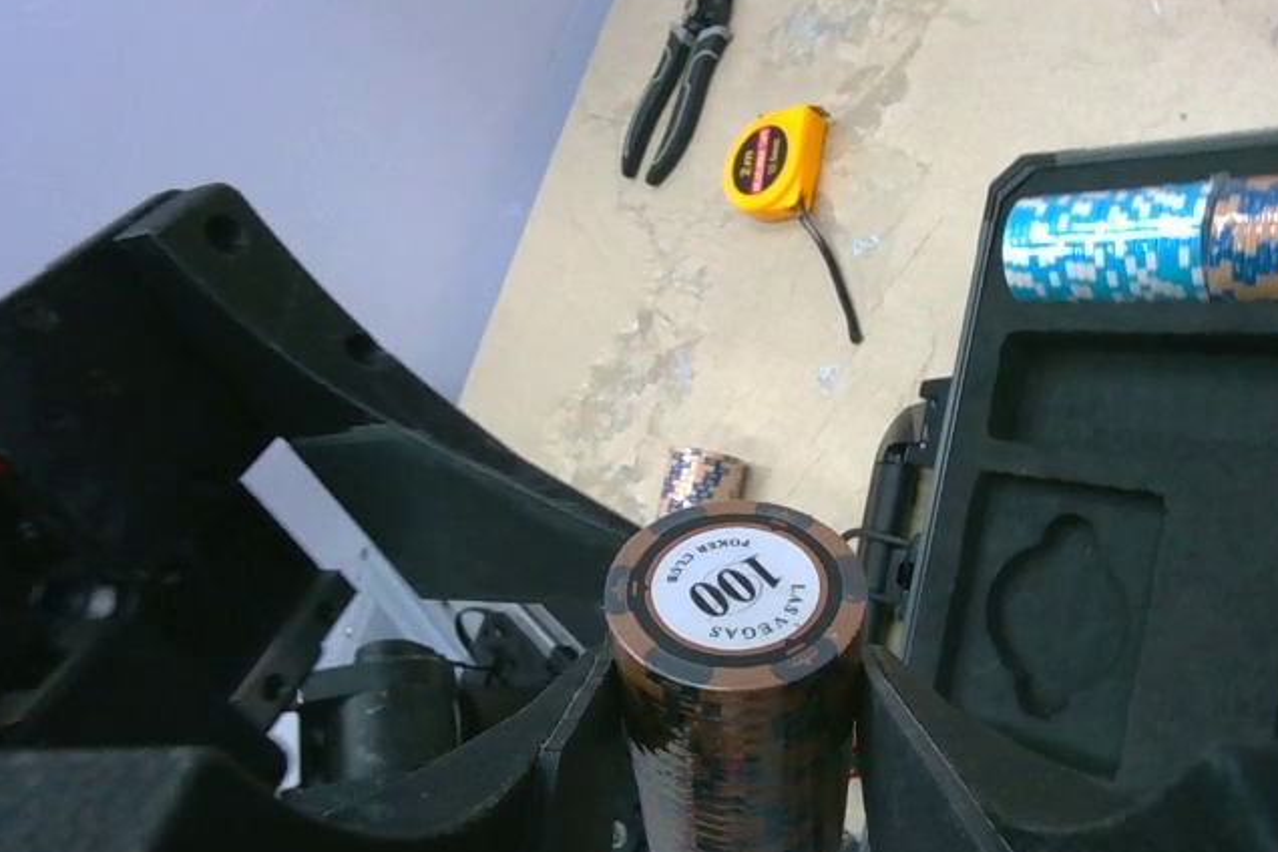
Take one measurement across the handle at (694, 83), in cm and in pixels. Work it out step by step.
Actual size: about 10.3 cm
Edges: (656, 184), (717, 27)
Size in pixels = sqrt((717 - 656)^2 + (184 - 27)^2) = 168 px
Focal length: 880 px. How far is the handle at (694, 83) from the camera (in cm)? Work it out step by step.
Depth = focal length * actual size / size in pixels = 880 * 10.3 / 168 = 54.0 cm
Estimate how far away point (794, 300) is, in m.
0.467
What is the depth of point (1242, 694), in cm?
24.9
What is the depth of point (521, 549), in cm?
18.3
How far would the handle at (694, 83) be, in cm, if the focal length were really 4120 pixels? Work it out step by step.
Depth = focal length * actual size / size in pixels = 4120 * 10.3 / 168 = 252.6 cm
